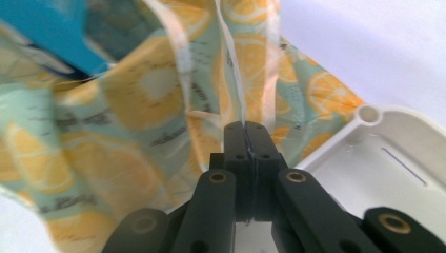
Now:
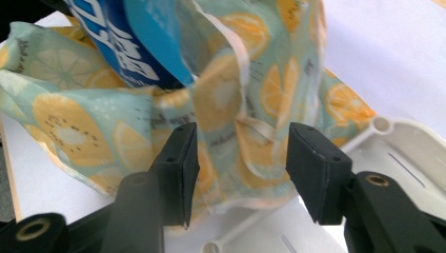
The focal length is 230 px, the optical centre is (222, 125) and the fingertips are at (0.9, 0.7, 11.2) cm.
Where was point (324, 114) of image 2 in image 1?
[305, 107]
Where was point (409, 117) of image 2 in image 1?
[403, 104]
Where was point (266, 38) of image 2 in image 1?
[209, 12]
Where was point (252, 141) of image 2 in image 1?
[207, 137]
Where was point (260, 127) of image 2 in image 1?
[215, 120]
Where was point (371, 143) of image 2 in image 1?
[361, 137]
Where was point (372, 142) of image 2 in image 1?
[362, 136]
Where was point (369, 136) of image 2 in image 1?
[355, 129]
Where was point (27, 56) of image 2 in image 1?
out of view
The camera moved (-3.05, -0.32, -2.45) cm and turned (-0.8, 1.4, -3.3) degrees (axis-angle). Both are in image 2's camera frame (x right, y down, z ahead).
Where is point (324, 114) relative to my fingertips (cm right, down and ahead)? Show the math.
Same point in image 1: (305, 107)
Lens distortion: small
Corrected for the turn = (305, 107) rotated by (0.8, -1.4, 3.3) degrees = (300, 109)
Parallax in x = 300 - 324 = -24 px
Pixels from centre = 300 - 222 = 78 px
Depth = (focal length · move right - pixels from centre · move ahead) / parallax = (230 · (-3.05) - 78 · (-2.45)) / (-24) = (-701.5 - (-191.1)) / (-24) = -510.4 / (-24) = 21.3 cm
Right of the camera = (x - centre x) · depth / focal length = (324 - 222) · 21.3 / 230 = 9.4 cm
Down from the camera = (y - centre y) · depth / focal length = (114 - 125) · 21.3 / 230 = -1.0 cm
Offset = (right, down, depth) - fingertips = (9.4, -1.0, 21.3) - (0.9, 0.7, 11.2) = (8.5, -1.7, 10.1) cm
If I closed now, would that point be between the fingertips? no
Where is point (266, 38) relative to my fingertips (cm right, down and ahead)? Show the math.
Same point in image 1: (209, 12)
Lens distortion: small
Corrected for the turn = (209, 12) rotated by (0.8, -1.4, 3.3) degrees = (210, 7)
Parallax in x = 210 - 266 = -56 px
Pixels from centre = 210 - 222 = -12 px
Depth = (focal length · move right - pixels from centre · move ahead) / parallax = (230 · (-3.05) - (-12) · (-2.45)) / (-56) = (-701.5 - 29.4) / (-56) = -730.9 / (-56) = 13.1 cm
Right of the camera = (x - centre x) · depth / focal length = (266 - 222) · 13.1 / 230 = 2.5 cm
Down from the camera = (y - centre y) · depth / focal length = (38 - 125) · 13.1 / 230 = -5.0 cm
Offset = (right, down, depth) - fingertips = (2.5, -5.0, 13.1) - (0.9, 0.7, 11.2) = (1.6, -5.7, 1.9) cm
If I closed now, would that point be between the fingertips? no
